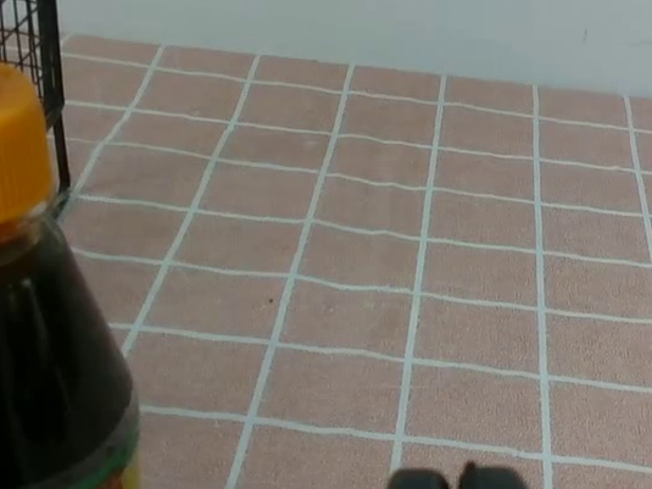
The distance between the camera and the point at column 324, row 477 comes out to 35cm.
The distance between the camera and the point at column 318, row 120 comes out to 55cm.
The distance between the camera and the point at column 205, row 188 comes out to 49cm.
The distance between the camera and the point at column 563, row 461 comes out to 36cm.
